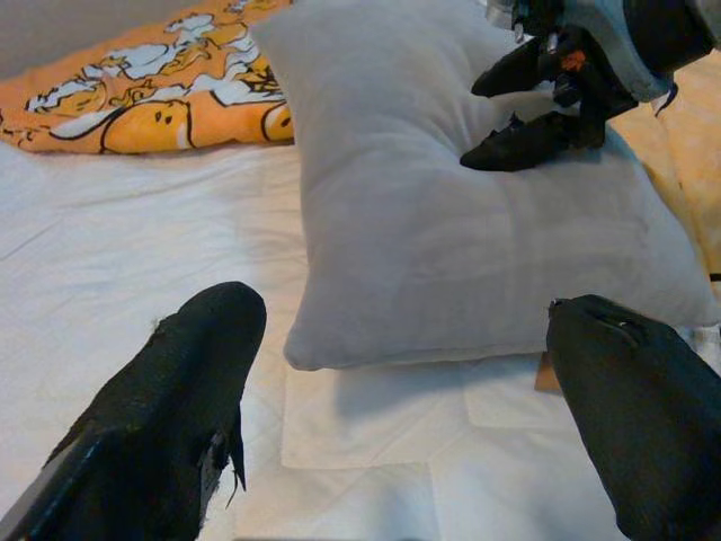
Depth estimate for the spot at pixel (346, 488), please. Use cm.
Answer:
27.1 cm
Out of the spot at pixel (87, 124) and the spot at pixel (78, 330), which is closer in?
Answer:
the spot at pixel (78, 330)
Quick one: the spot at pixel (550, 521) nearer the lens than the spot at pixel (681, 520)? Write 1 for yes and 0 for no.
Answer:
0
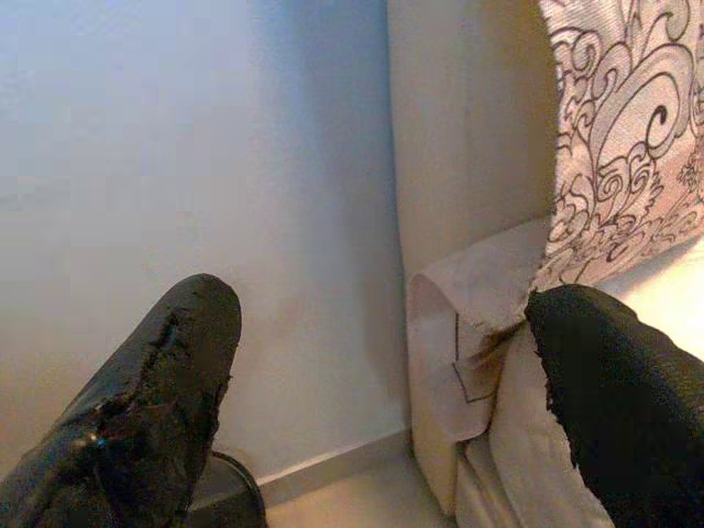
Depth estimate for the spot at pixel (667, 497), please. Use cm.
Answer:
6.2 cm
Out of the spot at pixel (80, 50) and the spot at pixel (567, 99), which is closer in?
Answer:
the spot at pixel (567, 99)
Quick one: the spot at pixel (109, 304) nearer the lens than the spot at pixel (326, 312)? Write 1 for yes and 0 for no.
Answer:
1
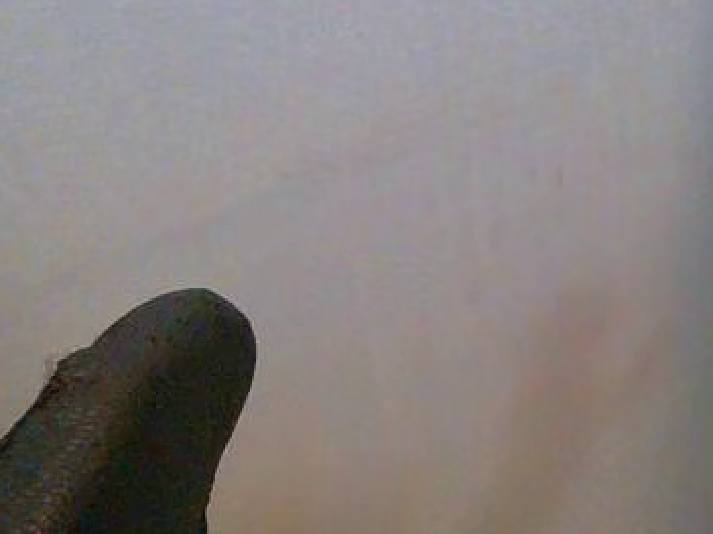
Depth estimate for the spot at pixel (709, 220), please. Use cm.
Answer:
54.2 cm
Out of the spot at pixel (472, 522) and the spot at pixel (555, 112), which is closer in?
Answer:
the spot at pixel (555, 112)
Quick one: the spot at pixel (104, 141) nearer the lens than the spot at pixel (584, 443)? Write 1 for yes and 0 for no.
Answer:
1
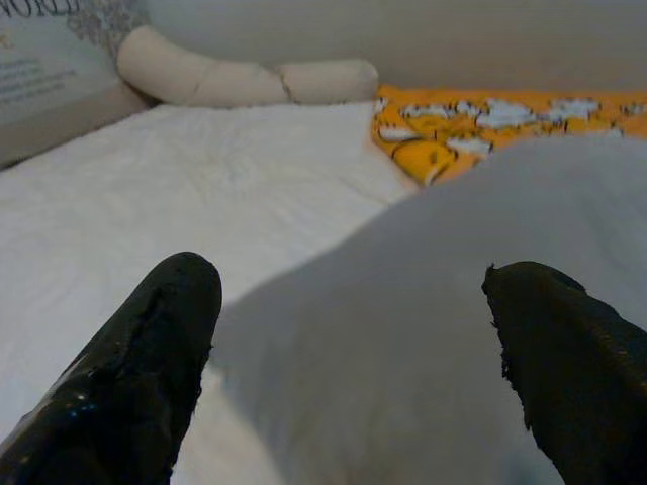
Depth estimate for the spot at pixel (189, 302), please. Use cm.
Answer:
8.2 cm
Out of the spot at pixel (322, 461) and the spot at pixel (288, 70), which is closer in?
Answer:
the spot at pixel (322, 461)
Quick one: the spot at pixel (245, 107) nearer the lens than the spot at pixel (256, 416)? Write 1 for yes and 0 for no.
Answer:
0
